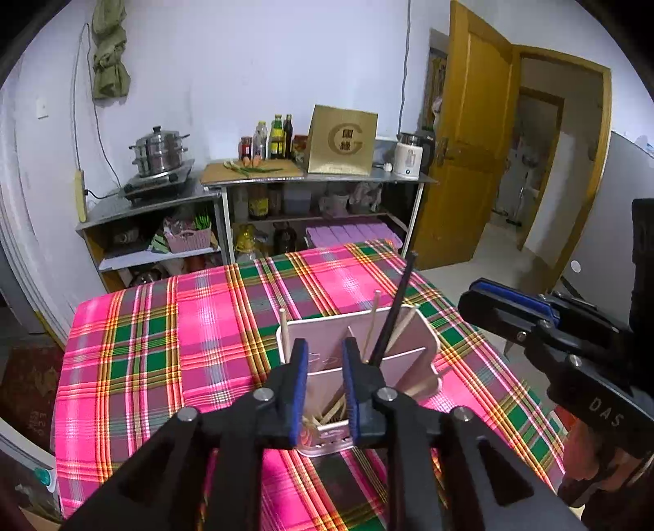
Question: For this image, is the camera closer to the gold box located at [341, 141] or not, when compared with pixel [371, 212]?
Answer: yes

Question: Need depth of the yellow door located at [470, 143] from the camera. Give it in inches.
Answer: 47.0 in

Question: Give me the depth of the pale pink utensil holder located at [360, 327]. Give it in inches.
Answer: 9.9 in

Question: I need to know: is the plaid tablecloth located at [163, 347] nearer the camera than the steamer pot located at [159, 149] is?
Answer: yes

Question: From this vantage point, how far off is pixel [339, 455], in inches?
Answer: 9.6 in

Question: camera to pixel [359, 133] distance pls
Give it in inches.
Answer: 36.9 in

Question: From the viewpoint of this shot, is pixel [195, 232] under 92 in away?
Answer: yes

